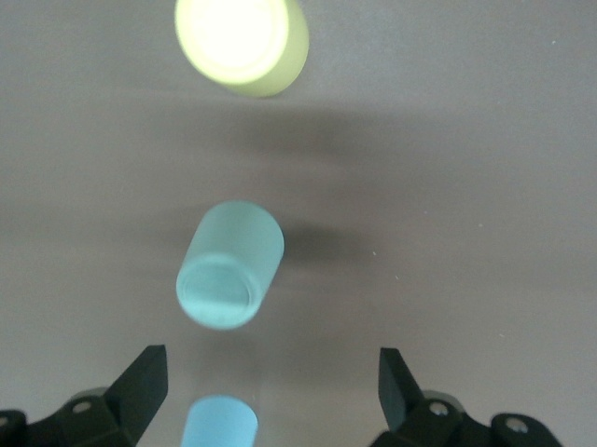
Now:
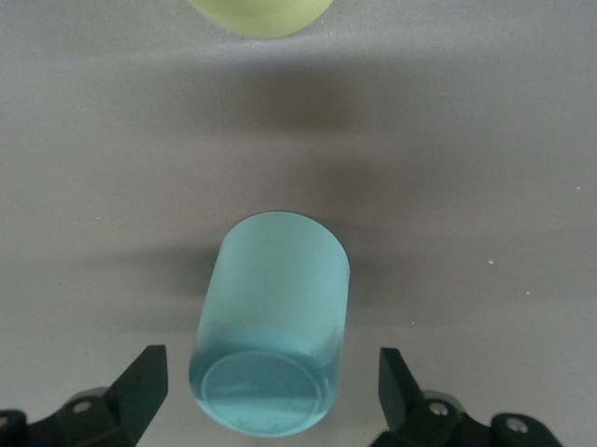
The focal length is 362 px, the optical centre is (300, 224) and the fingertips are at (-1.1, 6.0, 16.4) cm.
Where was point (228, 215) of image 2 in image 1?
[208, 200]
